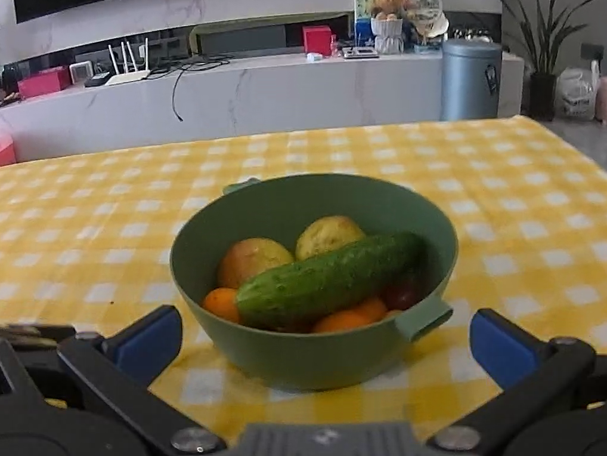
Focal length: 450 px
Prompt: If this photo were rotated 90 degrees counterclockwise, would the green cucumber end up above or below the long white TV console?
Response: Above

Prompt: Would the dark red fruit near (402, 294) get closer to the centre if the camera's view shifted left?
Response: No

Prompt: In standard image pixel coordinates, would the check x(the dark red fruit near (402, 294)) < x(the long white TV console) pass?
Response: No

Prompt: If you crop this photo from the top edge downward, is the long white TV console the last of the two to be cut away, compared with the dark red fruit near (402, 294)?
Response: No

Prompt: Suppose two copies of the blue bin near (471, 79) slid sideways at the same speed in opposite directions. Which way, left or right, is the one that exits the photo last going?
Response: Left

